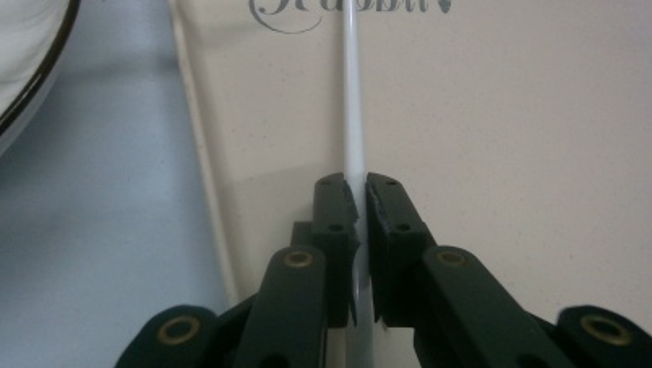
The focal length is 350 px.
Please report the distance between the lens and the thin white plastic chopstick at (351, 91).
5.3 inches
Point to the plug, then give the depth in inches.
There isn't a plug in this view.
